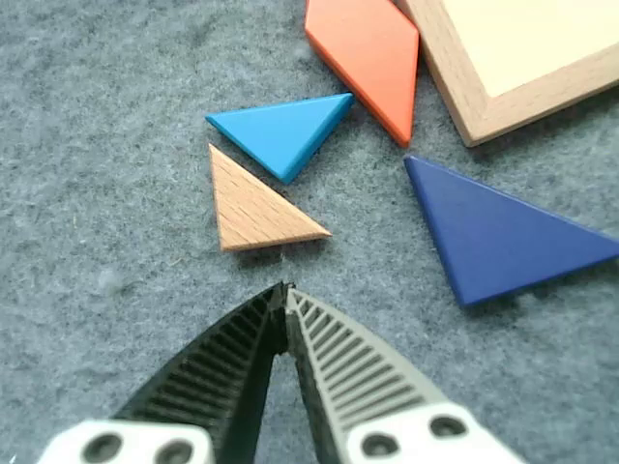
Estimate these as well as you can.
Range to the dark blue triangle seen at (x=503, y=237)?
12.2 centimeters
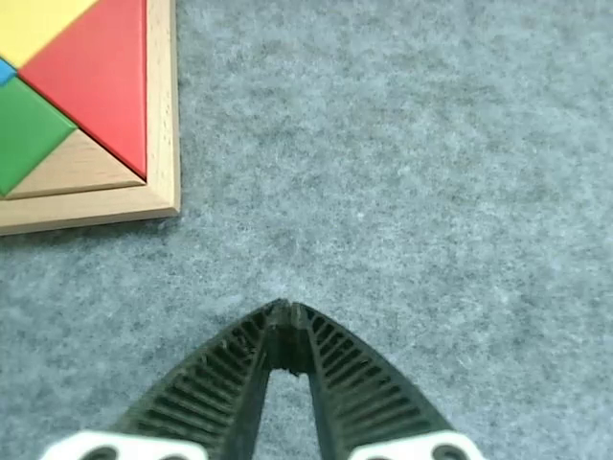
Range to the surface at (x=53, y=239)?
15.6 centimeters
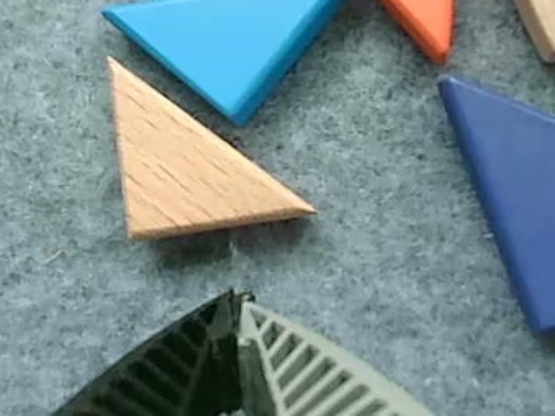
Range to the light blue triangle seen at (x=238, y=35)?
13.4 centimeters
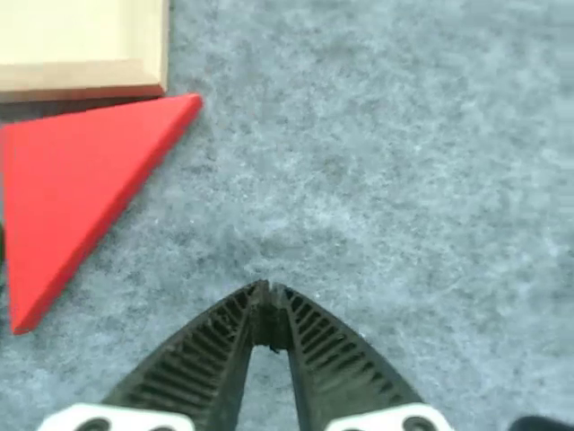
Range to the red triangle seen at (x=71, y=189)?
13.1 centimeters
